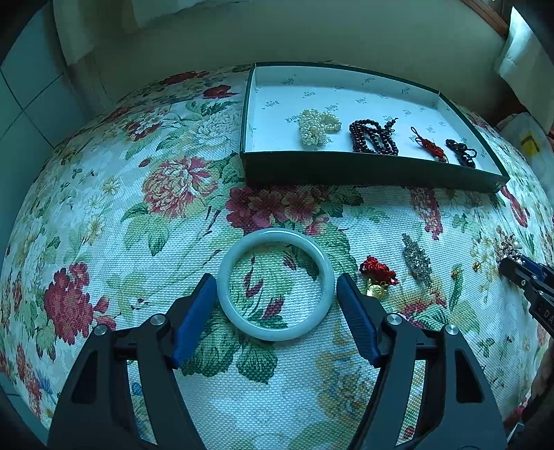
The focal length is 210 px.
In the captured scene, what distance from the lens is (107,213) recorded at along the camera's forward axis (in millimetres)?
153

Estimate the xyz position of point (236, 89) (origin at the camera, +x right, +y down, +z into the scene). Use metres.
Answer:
(-0.065, -0.216, 0.292)

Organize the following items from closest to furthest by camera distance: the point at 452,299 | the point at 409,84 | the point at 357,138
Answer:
1. the point at 452,299
2. the point at 357,138
3. the point at 409,84

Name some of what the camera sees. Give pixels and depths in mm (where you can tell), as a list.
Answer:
- pale green jade bangle (277,235)
- gold charm (377,273): 117 mm
- dark green box (364,171): 150 mm
- silver rhinestone clip (417,259): 125 mm
- red knot charm (429,147): 189 mm

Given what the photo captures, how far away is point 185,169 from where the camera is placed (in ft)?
0.57

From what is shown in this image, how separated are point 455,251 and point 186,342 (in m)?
0.20

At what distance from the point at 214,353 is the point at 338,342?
0.238 ft

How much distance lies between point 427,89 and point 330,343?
1.338 ft

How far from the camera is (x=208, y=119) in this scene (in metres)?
0.22

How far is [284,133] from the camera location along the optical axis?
0.20 meters

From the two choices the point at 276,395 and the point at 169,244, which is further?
the point at 169,244

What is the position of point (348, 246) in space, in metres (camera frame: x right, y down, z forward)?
(0.049, 0.016, 0.139)

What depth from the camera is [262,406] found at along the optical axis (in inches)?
3.46

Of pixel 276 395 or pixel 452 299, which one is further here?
pixel 452 299

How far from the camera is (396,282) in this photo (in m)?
0.12

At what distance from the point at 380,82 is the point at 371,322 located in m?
0.34

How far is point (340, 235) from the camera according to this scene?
14.3cm

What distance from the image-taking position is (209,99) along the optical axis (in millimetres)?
244
